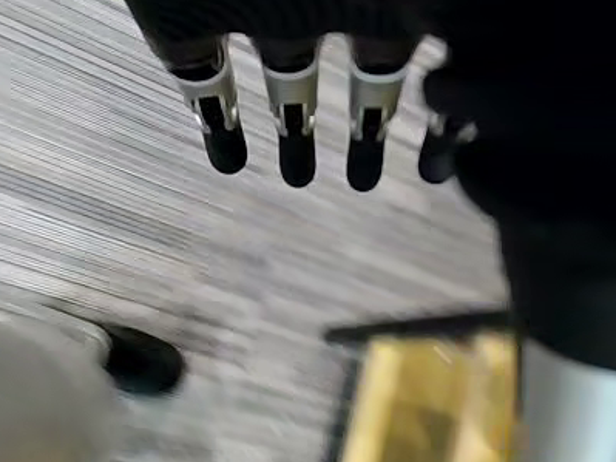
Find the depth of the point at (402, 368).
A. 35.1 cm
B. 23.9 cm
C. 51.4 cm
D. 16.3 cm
C
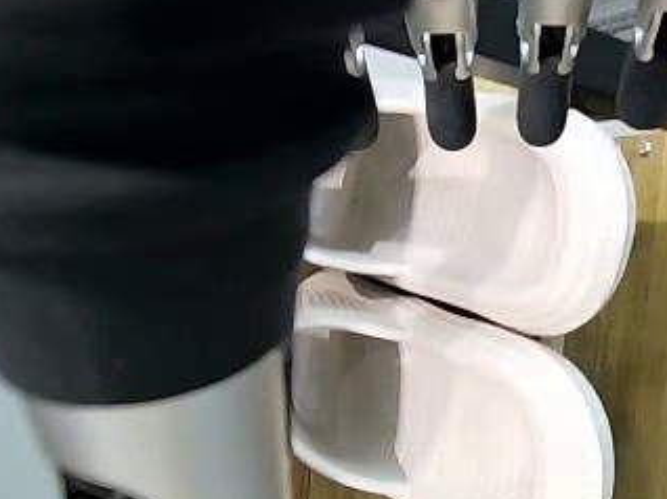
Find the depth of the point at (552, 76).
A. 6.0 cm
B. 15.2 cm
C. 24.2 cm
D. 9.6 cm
B
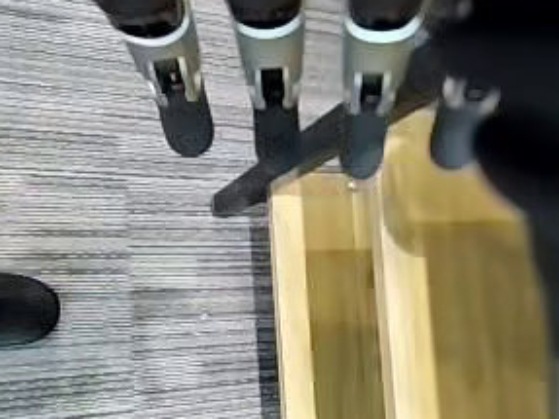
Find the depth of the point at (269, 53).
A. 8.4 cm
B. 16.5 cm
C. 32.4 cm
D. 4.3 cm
B
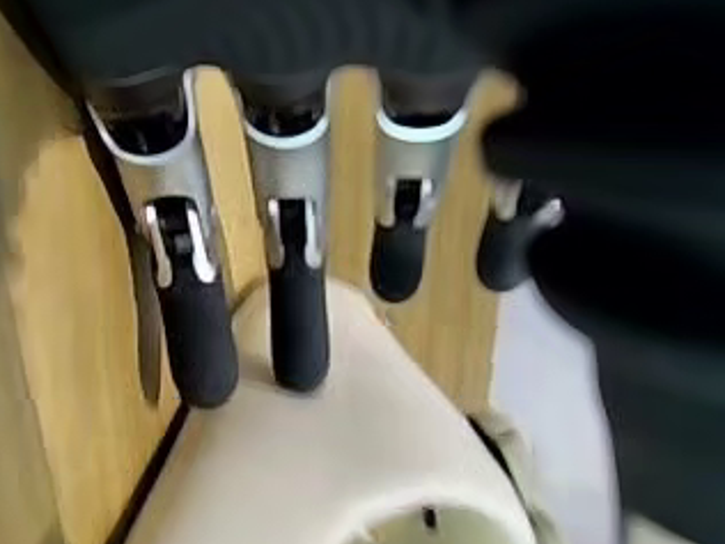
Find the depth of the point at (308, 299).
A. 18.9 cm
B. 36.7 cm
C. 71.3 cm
A
